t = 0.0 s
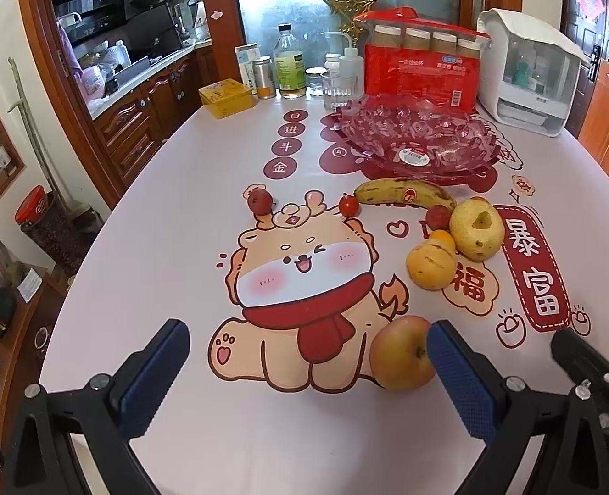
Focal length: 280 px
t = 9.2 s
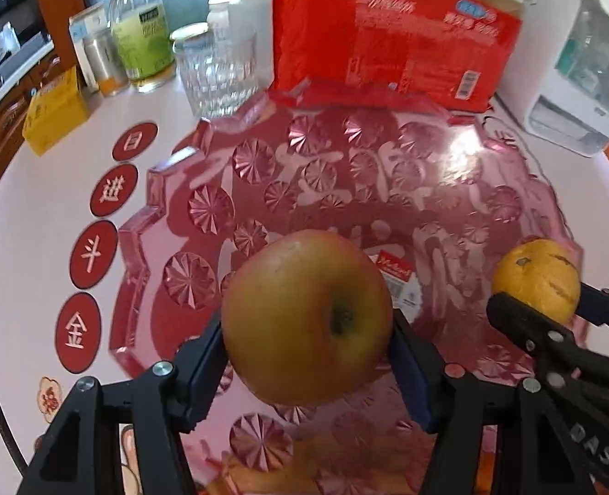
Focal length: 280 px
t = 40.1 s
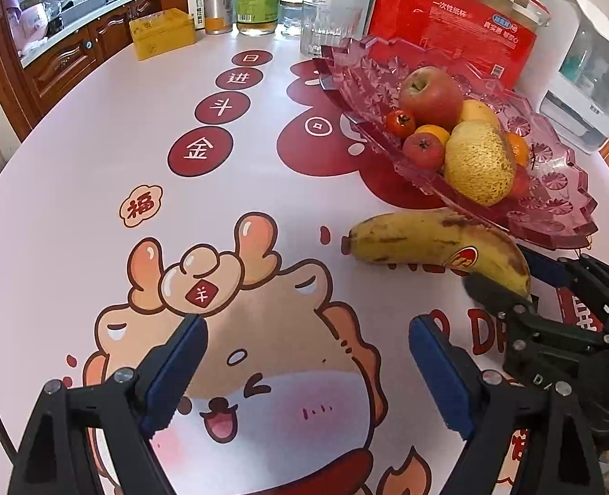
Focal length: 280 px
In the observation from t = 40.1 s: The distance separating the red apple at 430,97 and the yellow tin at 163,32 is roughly 15.7 in.
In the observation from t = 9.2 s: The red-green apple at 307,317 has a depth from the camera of 3.1 in.
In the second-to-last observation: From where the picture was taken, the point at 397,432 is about 4.6 in away.
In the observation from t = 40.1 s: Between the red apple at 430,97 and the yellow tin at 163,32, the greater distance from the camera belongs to the yellow tin.
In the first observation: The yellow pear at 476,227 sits 10.9 in from the camera.
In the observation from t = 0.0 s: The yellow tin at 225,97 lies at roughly 23.3 in from the camera.
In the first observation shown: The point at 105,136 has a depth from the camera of 41.1 in.
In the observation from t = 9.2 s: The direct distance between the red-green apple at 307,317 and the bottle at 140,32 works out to 14.5 in.
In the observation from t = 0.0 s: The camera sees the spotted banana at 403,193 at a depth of 14.0 in.
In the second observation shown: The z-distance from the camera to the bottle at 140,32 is 8.7 in.
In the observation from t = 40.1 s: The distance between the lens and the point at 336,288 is 6.5 in.
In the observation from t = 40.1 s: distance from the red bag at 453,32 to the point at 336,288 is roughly 15.2 in
